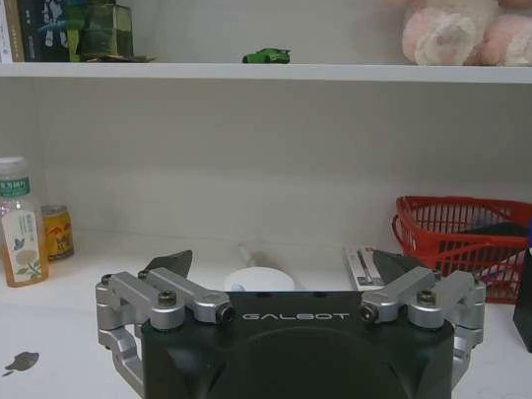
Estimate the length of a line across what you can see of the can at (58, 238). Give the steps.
Real size ≈ 9.6 cm
Opposite edges: (55, 205), (60, 258)
Apparent size = √((60 - 55)² + (258 - 205)²) = 53 px
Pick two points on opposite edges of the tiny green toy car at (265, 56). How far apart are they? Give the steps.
Real size ≈ 7.3 cm
Opposite edges: (244, 56), (290, 56)
Apparent size = 290 - 244 = 46 px
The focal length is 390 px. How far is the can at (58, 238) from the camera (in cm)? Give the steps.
Distance from the camera = focal length · real size / apparent size = 390 · 9.6 / 53 = 70.6 cm
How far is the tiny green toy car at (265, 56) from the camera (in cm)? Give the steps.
Distance from the camera = focal length · real size / apparent size = 390 · 7.3 / 46 = 61.9 cm
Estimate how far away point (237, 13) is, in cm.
68.4
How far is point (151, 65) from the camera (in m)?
0.485
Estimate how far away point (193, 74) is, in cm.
47.7
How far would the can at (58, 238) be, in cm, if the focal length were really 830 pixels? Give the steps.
Distance from the camera = focal length · real size / apparent size = 830 · 9.6 / 53 = 150.3 cm
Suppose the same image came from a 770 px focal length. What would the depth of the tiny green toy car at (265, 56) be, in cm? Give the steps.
Distance from the camera = focal length · real size / apparent size = 770 · 7.3 / 46 = 122.2 cm
